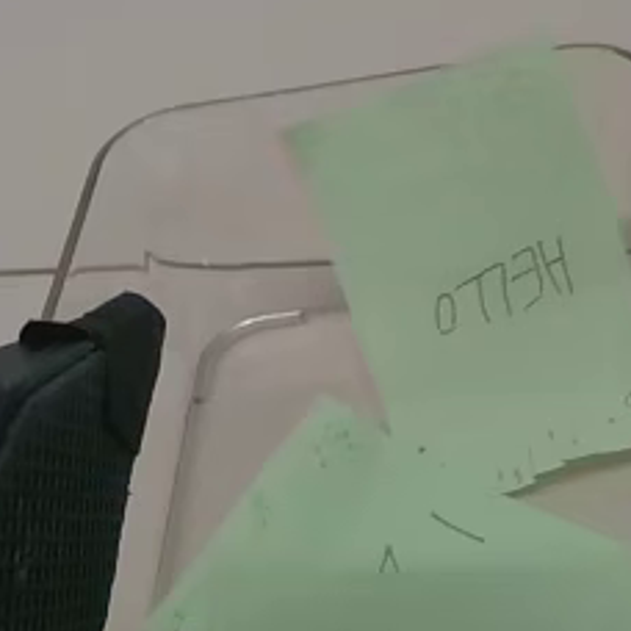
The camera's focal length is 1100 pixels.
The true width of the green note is fifty-four millimetres.
